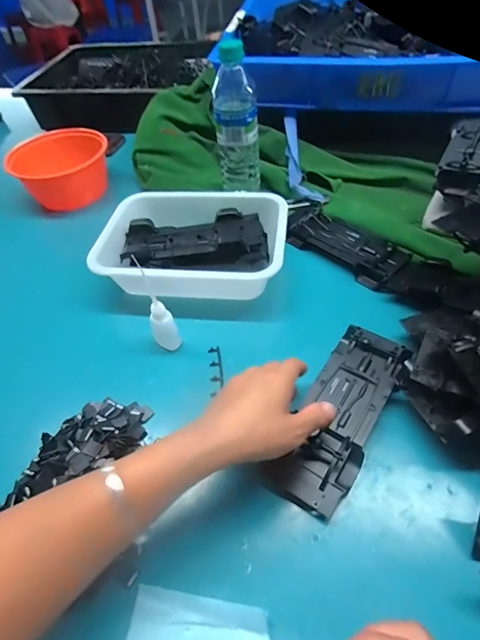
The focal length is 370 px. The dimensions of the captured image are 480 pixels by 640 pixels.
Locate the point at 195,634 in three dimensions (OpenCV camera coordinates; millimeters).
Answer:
(-32, 226, 269)

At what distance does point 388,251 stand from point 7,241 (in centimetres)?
63.2

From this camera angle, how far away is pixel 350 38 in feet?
1.998

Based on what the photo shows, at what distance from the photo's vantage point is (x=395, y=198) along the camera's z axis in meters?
0.596

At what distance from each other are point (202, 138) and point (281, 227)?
0.304 metres

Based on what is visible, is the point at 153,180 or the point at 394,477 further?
the point at 153,180

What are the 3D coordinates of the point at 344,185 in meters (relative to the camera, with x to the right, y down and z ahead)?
(0.177, -0.227, 0.632)

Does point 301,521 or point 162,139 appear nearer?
point 301,521

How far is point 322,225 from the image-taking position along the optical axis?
21.52 inches

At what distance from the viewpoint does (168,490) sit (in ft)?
0.829

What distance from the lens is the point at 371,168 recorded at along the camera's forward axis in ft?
2.123

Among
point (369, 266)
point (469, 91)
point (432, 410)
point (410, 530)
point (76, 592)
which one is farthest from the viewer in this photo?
point (469, 91)

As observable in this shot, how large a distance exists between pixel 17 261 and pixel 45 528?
556 mm

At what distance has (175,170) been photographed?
2.198ft

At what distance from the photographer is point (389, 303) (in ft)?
1.555

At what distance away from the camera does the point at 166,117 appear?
2.181ft

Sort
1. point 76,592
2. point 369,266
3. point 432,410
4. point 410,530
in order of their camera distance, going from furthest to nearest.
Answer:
1. point 369,266
2. point 432,410
3. point 410,530
4. point 76,592

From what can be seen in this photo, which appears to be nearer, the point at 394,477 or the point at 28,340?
the point at 394,477

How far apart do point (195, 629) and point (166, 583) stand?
1.52 inches

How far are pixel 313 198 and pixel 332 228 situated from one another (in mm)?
84

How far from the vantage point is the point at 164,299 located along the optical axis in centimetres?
47.7

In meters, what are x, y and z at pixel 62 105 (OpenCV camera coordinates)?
(-0.417, -0.504, 0.876)

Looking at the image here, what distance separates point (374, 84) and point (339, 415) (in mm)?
520
